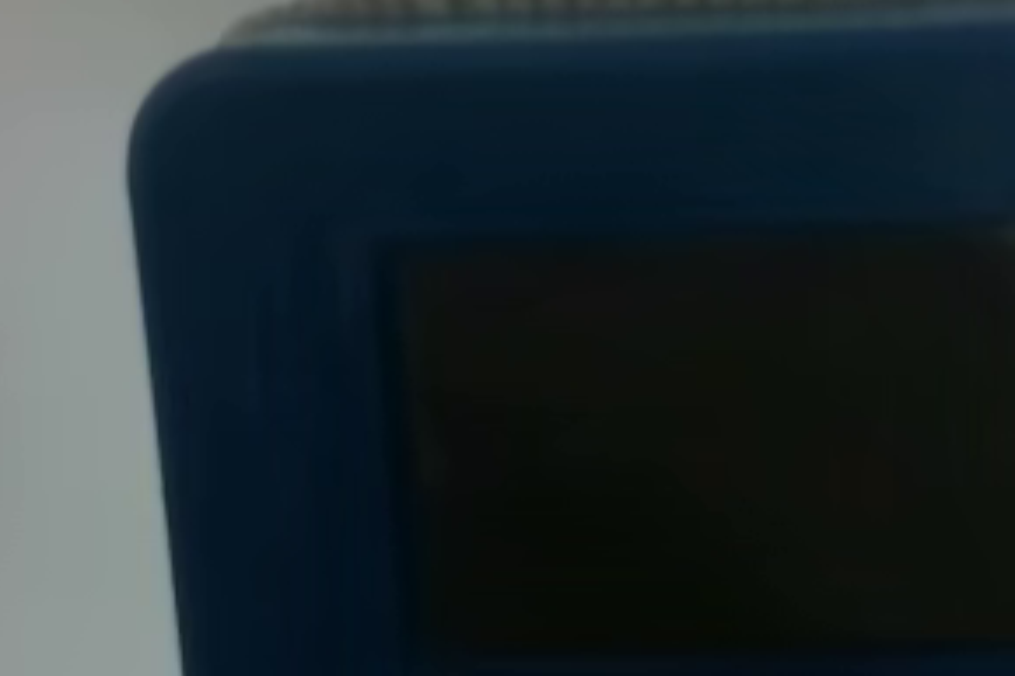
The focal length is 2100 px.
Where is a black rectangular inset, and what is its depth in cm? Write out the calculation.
Pixel: (691, 446)
Opposite edges: (726, 240), (739, 653)
Size in the image = √((739 − 726)² + (653 − 240)²) = 413 px
Physical size ≈ 1.9 cm
Depth = focal length × physical size / size in the image = 2100 × 1.9 / 413 = 9.7 cm
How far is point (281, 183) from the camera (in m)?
0.10
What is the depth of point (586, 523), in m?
0.10
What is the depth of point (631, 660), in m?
0.10
